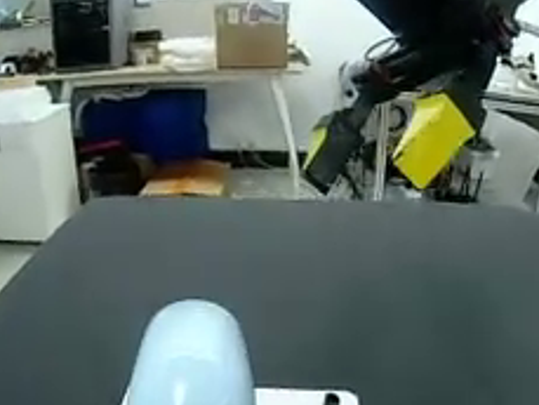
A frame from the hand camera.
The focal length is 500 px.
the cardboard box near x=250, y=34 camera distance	225.2 cm
